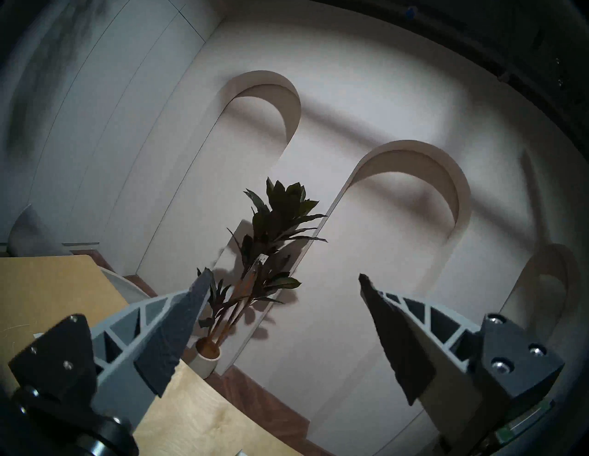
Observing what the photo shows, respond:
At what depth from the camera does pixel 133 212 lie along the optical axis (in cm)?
187.6

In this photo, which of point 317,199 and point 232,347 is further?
point 232,347

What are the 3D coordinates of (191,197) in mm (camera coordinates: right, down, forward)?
(-857, -260, 1939)

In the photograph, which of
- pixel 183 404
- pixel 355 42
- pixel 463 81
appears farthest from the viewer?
pixel 355 42

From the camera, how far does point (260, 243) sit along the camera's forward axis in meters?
1.29

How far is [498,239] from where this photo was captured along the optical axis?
1188 mm

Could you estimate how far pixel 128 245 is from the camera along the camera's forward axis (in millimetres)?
1886

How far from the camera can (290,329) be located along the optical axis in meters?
1.69

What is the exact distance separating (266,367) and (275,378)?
0.12 meters

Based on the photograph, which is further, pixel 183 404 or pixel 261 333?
pixel 261 333

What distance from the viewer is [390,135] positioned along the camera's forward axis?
1.39m

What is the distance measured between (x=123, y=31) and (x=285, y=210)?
5.445 feet

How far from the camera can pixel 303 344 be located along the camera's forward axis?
65.05 inches

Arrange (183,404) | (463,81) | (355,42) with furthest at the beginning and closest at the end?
(355,42)
(463,81)
(183,404)

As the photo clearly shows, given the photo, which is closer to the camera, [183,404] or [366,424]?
[183,404]

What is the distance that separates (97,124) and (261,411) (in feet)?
8.01

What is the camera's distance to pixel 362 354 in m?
1.53

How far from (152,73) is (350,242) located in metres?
2.02

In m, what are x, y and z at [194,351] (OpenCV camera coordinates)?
(-0.648, 0.866, 1.445)

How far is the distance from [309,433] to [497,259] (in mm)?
1773

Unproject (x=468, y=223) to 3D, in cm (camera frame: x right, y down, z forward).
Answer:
(111.2, -2.1, 125.6)

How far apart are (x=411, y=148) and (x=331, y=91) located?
686 mm

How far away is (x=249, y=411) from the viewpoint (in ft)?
4.67
